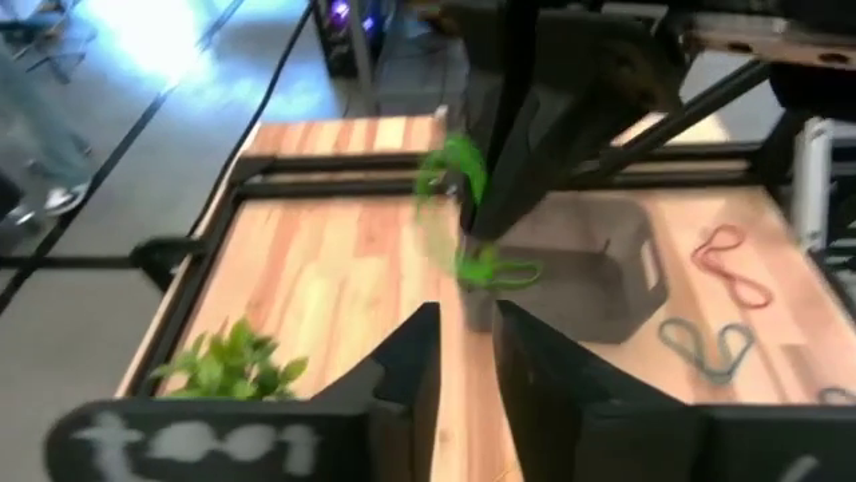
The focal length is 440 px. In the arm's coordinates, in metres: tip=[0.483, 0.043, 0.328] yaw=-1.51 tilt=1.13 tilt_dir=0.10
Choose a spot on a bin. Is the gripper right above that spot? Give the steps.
Bin: at (602, 273)
Going straight down, the gripper lands: below the image
Error right in the image ≈ 0.166 m
Error up in the image ≈ 0.268 m
Image right, in the arm's axes = (cos(yaw), sin(yaw)) = (cos(-1.51), sin(-1.51)) = (0.061, -0.998)
Image up, in the arm's axes = (-sin(yaw), cos(yaw)) = (0.998, 0.061)
Move = error right × image right + error up × image up = 0.166 × (0.061, -0.998) + 0.268 × (0.998, 0.061) = (0.278, -0.149) m
Goal = tip + move = (0.483, 0.043) + (0.278, -0.149) = (0.761, -0.106) m
Length of the move = √(0.278² + (-0.149)²) = 0.315 m
Lined up (within 0.02 m)? 0.315 ≥ 0.02, so no
